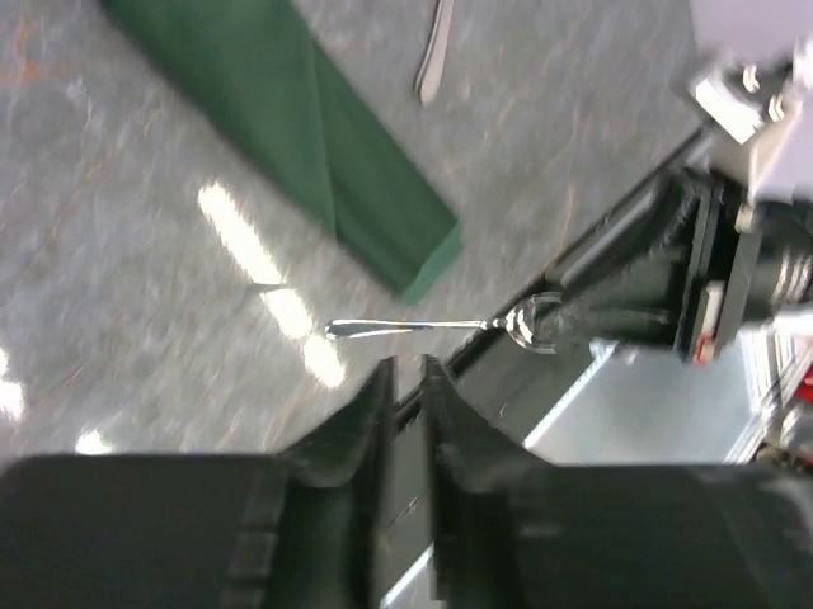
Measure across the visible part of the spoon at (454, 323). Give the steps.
Actual size ≈ 14.2 cm
Edges: (329, 323), (534, 323)
Size in pixels = 534 − 329 = 205 px
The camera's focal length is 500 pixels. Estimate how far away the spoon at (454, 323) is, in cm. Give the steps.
Distance from the camera = focal length × actual size ÷ size in pixels = 500 × 14.2 ÷ 205 = 34.6 cm
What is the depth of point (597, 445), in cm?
58.5
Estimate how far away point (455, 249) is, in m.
0.380
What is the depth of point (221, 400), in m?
0.317
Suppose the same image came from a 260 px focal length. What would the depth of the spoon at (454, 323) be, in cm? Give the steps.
Distance from the camera = focal length × actual size ÷ size in pixels = 260 × 14.2 ÷ 205 = 18.0 cm
